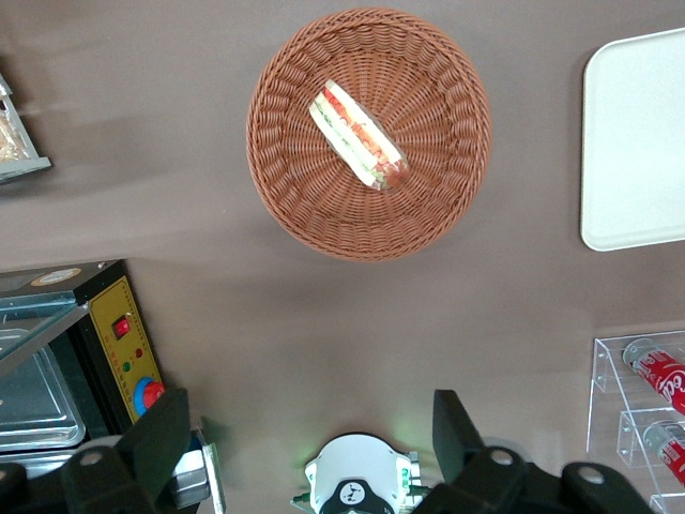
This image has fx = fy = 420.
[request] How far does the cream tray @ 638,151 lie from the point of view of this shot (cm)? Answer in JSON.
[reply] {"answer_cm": 53.6}
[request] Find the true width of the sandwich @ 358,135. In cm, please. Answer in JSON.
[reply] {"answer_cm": 5.4}
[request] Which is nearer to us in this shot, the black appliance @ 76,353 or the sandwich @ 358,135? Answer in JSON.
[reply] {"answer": "sandwich"}
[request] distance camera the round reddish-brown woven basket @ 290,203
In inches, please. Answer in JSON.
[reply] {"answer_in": 21.6}
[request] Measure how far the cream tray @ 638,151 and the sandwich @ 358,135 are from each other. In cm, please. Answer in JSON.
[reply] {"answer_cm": 37.7}
